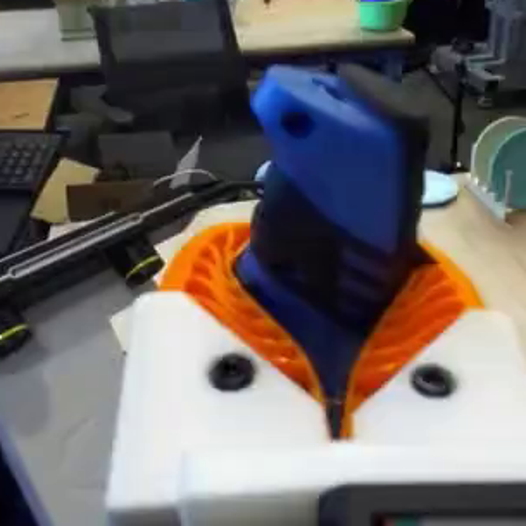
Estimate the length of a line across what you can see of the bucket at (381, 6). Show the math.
Actual size ~ 20.3 cm
Edges: (360, 12), (406, 9)
Size in pixels = sqrt((406 - 360)**2 + (12 - 9)**2) = 46 px
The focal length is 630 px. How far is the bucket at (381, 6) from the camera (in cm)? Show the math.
Distance from the camera = focal length * actual size / size in pixels = 630 * 20.3 / 46 = 278.0 cm
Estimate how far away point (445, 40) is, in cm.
500.3
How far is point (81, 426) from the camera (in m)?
0.266
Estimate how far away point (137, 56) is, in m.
2.163
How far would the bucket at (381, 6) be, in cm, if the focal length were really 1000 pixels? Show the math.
Distance from the camera = focal length * actual size / size in pixels = 1000 * 20.3 / 46 = 441.3 cm
